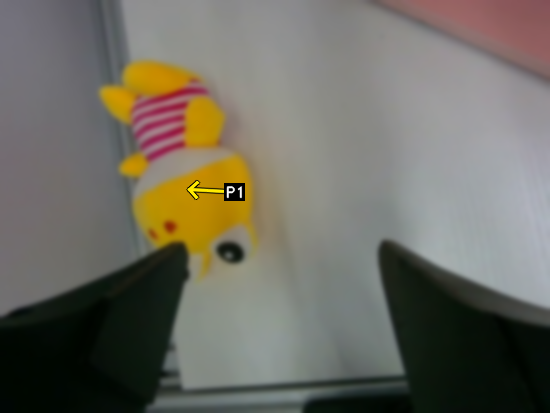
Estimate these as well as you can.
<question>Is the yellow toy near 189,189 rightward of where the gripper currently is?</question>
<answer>No</answer>
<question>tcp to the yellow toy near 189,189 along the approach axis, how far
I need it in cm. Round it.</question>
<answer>Around 10 cm</answer>
